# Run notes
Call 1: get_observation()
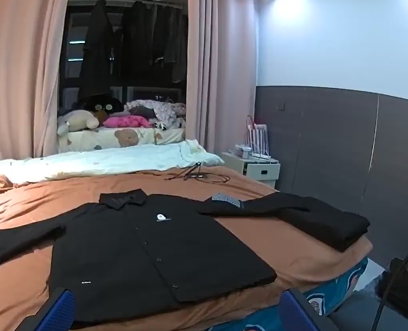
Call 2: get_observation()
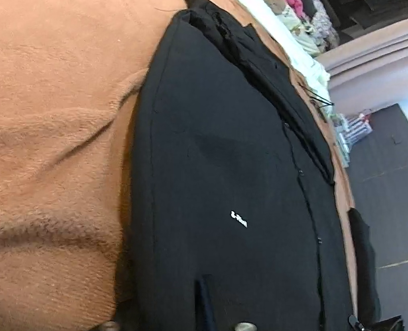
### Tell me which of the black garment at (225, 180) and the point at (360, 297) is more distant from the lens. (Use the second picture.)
the point at (360, 297)

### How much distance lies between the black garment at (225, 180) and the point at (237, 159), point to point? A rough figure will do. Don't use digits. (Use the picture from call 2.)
three centimetres

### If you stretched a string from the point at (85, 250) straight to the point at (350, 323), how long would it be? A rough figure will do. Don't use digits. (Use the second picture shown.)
forty-two centimetres

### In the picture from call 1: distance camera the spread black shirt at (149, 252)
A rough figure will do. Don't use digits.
fifty-four centimetres

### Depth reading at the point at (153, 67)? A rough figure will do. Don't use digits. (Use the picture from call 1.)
two hundred forty centimetres

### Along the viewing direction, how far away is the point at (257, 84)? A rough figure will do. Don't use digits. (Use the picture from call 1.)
two hundred forty-seven centimetres

